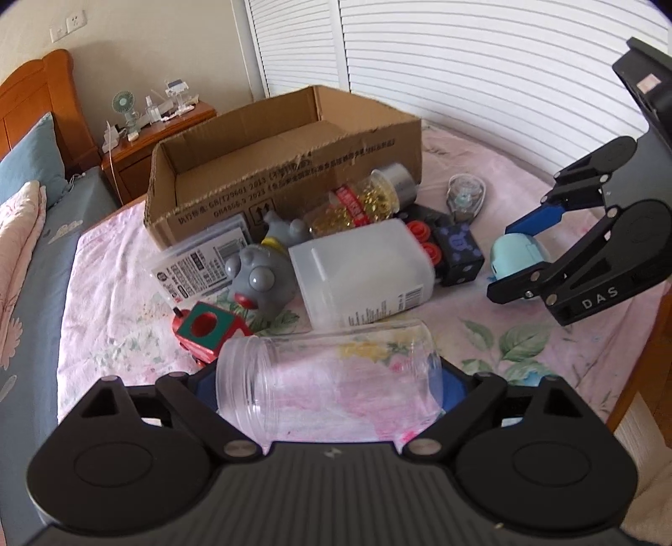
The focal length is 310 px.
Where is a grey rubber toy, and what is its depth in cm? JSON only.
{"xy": [261, 283], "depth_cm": 20.3}
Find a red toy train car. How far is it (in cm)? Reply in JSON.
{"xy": [206, 330], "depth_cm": 16.8}
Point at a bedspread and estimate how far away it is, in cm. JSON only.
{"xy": [496, 348], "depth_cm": 17.8}
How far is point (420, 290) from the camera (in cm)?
19.1
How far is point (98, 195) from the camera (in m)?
0.777
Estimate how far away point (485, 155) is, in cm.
32.8
